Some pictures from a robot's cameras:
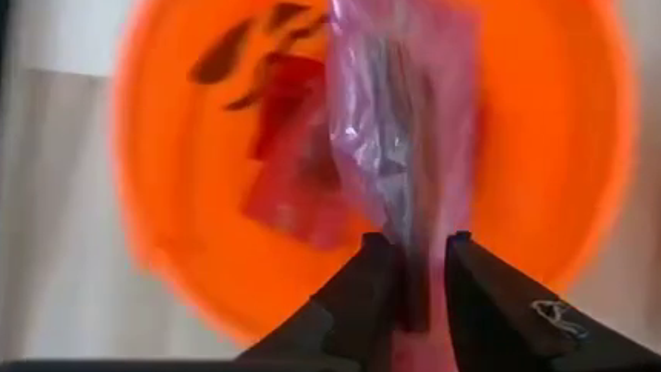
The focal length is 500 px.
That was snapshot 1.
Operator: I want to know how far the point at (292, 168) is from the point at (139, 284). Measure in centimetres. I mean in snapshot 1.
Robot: 10.7
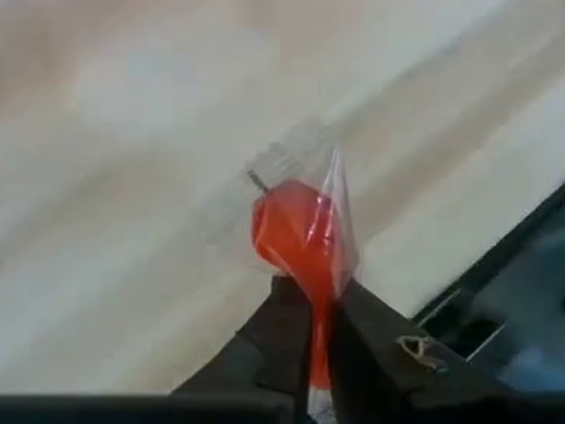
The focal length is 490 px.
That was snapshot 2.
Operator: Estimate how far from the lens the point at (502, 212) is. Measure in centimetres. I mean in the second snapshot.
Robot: 33.0
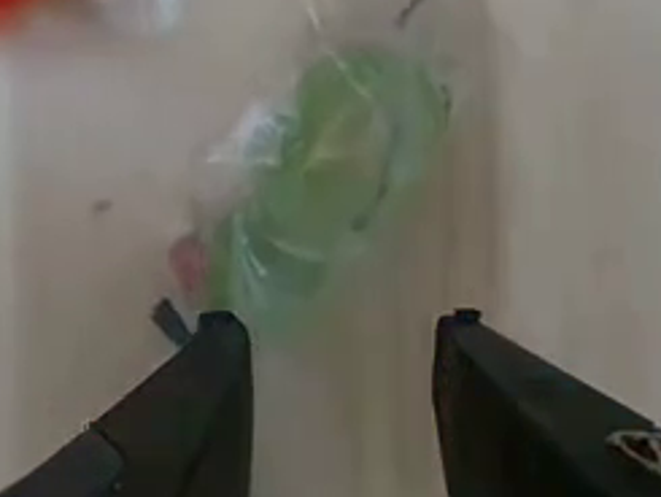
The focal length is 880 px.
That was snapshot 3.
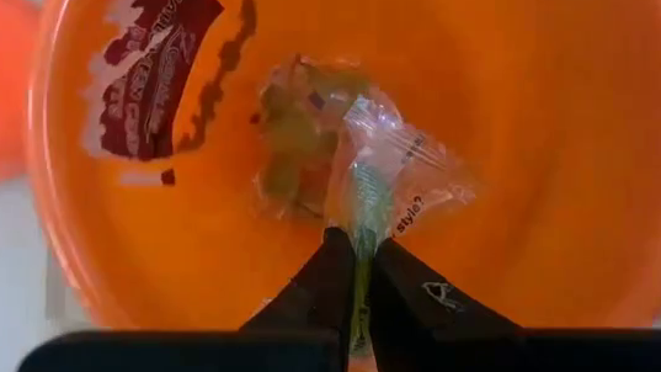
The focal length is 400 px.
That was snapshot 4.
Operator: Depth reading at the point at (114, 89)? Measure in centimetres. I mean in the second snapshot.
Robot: 21.8
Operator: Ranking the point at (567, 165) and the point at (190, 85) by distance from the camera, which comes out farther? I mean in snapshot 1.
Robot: point at (190, 85)
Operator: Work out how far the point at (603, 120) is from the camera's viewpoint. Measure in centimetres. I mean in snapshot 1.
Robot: 13.8
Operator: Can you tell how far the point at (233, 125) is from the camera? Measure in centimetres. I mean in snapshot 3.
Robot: 13.2
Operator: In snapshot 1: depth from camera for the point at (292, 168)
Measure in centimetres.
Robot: 21.8
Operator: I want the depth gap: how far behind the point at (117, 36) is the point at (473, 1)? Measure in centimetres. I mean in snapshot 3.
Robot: 2.2
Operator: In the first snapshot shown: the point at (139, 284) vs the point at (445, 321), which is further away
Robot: point at (139, 284)
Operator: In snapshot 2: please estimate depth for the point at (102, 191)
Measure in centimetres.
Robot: 22.6
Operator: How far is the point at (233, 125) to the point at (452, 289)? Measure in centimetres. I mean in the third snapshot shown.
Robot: 4.5
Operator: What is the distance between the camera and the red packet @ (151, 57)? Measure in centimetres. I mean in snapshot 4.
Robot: 12.2
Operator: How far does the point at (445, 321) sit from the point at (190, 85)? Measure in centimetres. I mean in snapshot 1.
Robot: 12.1
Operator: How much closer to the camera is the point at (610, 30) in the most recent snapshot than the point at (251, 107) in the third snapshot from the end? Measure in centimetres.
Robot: 13.8
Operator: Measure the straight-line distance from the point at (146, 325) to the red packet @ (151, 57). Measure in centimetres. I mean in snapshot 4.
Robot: 8.0
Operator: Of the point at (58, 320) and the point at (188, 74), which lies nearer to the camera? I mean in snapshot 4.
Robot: point at (188, 74)
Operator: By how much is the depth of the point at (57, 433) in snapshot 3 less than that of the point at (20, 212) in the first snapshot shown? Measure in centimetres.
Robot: 13.9
